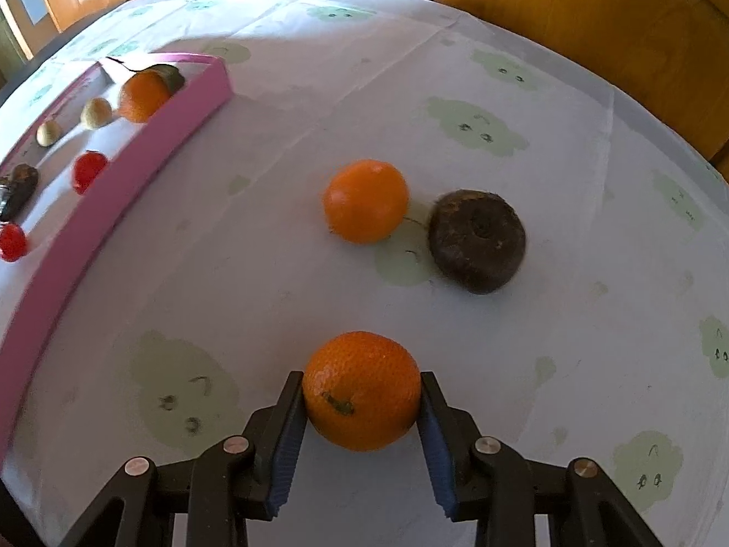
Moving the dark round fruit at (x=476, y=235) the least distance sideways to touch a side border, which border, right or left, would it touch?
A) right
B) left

A)

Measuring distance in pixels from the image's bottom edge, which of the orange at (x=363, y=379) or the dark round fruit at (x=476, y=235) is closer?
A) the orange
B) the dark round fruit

A)

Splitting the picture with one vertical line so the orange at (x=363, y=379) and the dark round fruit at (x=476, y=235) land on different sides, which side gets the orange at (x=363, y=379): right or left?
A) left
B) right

A)

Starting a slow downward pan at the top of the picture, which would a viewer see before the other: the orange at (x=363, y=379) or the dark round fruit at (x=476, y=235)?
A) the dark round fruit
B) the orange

A)

